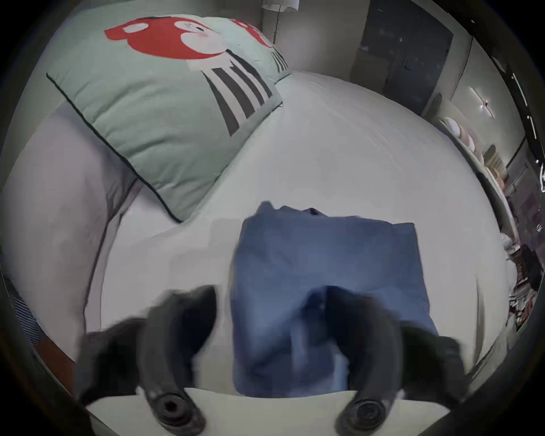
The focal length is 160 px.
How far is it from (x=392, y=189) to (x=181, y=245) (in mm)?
348

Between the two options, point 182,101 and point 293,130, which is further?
point 293,130

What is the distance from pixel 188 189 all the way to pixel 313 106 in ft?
1.361

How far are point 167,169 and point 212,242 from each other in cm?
10.2

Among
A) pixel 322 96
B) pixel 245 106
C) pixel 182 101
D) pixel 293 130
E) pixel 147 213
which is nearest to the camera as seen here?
pixel 182 101

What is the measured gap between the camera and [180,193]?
0.577 feet

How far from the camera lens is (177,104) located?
5.49 inches

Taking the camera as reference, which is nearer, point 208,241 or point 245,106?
point 208,241

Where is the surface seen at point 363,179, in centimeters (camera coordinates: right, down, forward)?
(15.6, -6.6, 24.7)

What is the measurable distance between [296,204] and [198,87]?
0.208 meters

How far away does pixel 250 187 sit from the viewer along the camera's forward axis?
0.217m

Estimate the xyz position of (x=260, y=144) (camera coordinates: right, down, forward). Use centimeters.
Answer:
(-2.2, -13.1, 26.8)

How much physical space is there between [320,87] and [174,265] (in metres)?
0.773

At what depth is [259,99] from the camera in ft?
0.787

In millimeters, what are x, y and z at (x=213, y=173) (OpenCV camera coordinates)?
(-80, -60, 201)

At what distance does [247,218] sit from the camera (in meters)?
0.189

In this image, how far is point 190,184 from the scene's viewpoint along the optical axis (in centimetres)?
18.2

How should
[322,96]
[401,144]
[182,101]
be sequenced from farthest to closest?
[322,96] → [401,144] → [182,101]

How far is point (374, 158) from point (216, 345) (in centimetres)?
40.7

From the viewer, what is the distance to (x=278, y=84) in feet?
1.606

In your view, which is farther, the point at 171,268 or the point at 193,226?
the point at 193,226

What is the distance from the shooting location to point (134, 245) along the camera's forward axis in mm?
163

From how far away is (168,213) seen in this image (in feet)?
0.619
